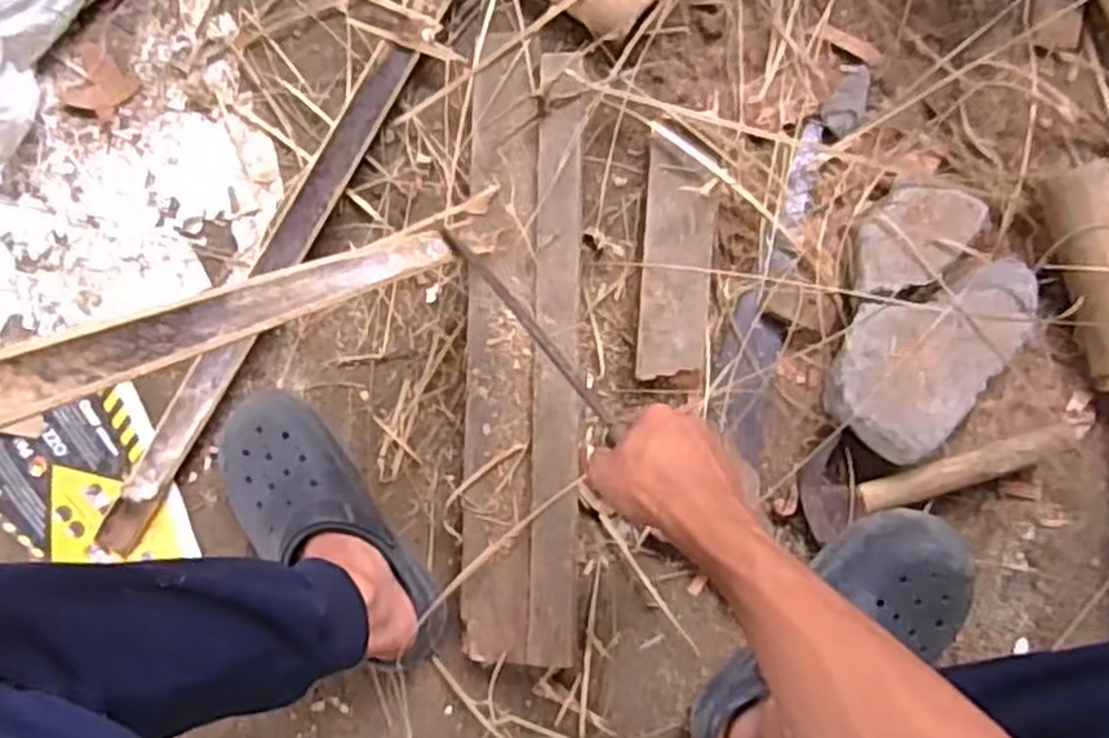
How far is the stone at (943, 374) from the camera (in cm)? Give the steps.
Opposite edges: (1015, 258), (863, 445)
Physical size ≈ 19.8 cm
Size in the image = √((1015 − 863)² + (445 − 258)²) = 241 px
Focal length ≈ 860 px
Depth = focal length × physical size ÷ size in the image = 860 × 19.8 ÷ 241 = 70.7 cm
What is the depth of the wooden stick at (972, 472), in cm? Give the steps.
Opposite edges: (861, 501), (1088, 427)
Physical size ≈ 19.9 cm
Size in the image = √((1088 − 861)² + (501 − 427)²) = 239 px
Depth = focal length × physical size ÷ size in the image = 860 × 19.9 ÷ 239 = 71.6 cm
